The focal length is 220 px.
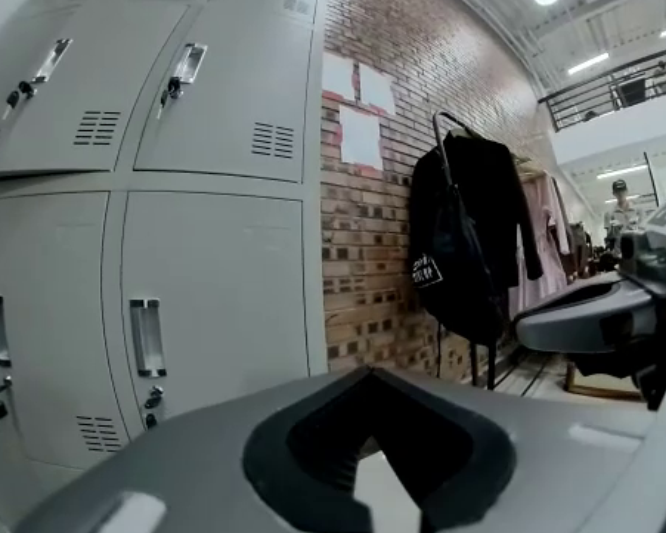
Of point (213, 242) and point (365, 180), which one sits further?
point (365, 180)

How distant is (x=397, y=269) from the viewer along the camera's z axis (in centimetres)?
93.3

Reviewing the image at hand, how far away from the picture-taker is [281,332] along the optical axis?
32.9cm

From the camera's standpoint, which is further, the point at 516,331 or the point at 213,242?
the point at 213,242

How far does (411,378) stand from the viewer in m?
0.089

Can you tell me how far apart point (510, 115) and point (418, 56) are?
1.400 meters

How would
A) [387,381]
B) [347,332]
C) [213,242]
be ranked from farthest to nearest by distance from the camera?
[347,332]
[213,242]
[387,381]

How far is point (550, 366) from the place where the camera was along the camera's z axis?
1134 millimetres

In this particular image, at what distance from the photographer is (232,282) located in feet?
1.013

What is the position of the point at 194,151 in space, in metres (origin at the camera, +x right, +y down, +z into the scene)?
(-0.214, -0.171, 0.292)

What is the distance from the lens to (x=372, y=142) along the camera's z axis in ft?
2.990

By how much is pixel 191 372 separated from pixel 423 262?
688mm

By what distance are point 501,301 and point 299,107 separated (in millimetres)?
858

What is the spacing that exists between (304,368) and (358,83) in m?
1.200

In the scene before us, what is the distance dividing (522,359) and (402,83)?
219.3 cm

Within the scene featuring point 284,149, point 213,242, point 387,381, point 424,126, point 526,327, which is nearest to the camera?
point 387,381

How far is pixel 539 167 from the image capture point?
853mm

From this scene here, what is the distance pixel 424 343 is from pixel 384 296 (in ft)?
1.090

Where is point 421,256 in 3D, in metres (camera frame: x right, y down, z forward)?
(0.305, -0.035, 0.729)

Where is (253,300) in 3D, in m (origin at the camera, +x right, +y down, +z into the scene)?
(-0.116, 0.049, 0.318)

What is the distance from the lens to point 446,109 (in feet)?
3.793

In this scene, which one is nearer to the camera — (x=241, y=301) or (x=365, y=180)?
(x=241, y=301)

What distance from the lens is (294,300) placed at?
341 millimetres
